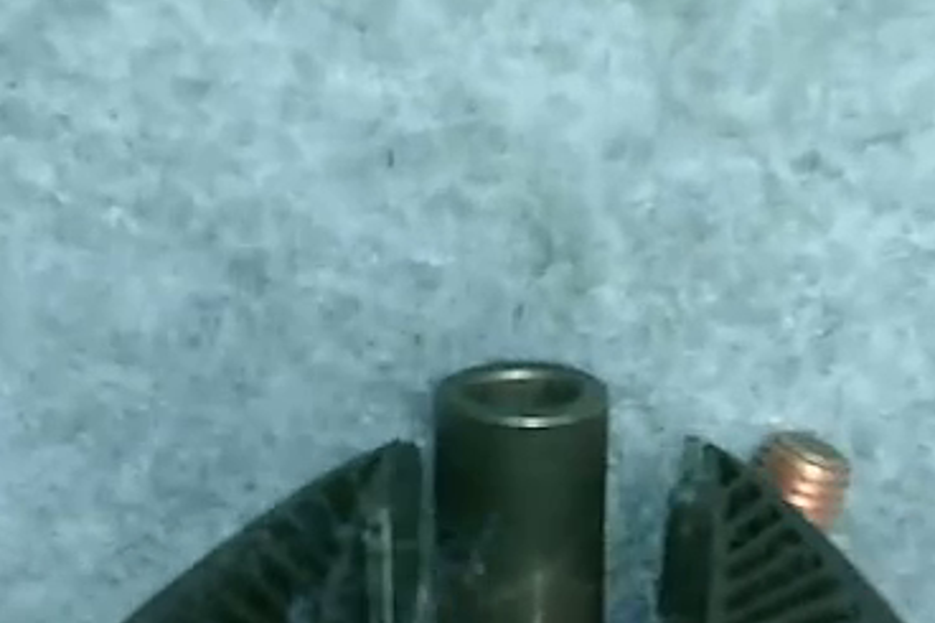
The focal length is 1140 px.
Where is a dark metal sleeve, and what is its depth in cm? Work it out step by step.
Pixel: (519, 456)
Edges: (438, 546), (603, 546)
Size in the image = 603 − 438 = 165 px
Real size ≈ 1.6 cm
Depth = focal length × real size / size in the image = 1140 × 1.6 / 165 = 11.1 cm
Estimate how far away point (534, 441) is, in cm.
10.7
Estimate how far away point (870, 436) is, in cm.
12.3
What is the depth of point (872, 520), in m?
0.126
